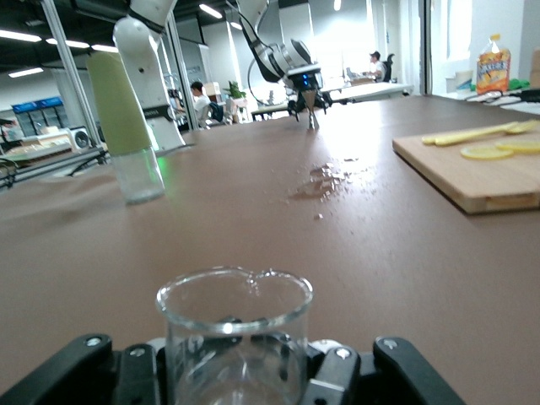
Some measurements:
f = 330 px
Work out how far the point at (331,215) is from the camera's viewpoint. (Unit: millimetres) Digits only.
362
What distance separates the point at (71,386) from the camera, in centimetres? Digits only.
9.5
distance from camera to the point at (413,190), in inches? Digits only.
15.5
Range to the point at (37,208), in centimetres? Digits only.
61.9
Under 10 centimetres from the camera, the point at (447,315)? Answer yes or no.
No
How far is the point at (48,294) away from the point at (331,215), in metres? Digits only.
0.286
